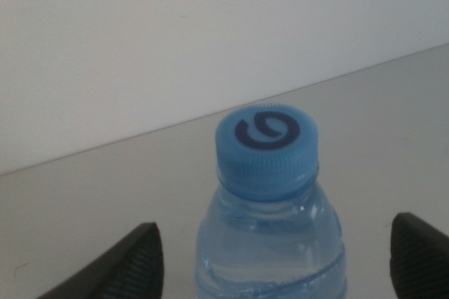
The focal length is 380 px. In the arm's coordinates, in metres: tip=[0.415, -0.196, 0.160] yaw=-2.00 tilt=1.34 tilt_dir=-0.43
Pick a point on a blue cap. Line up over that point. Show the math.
Blue cap: at (268, 149)
Where the gripper would land: below the image
Gap right in the image: about -0.002 m
Gap up in the image: about 0.214 m
Image right, in the arm's axes = (cos(yaw), sin(yaw)) = (cos(-2.00), sin(-2.00)) = (-0.416, -0.909)
Image up, in the arm's axes = (-sin(yaw), cos(yaw)) = (0.909, -0.416)
Move = gap right * image right + gap up * image up = -0.002 * (-0.416, -0.909) + 0.214 * (0.909, -0.416) = (0.195, -0.087) m
Goal = tip + move = (0.415, -0.196) + (0.195, -0.087) = (0.610, -0.283) m
Length of the move = sqrt(0.195^2 + (-0.087)^2) = 0.214 m
Lined up to begin with (within 0.02 m)? 0.214 >= 0.02, so no
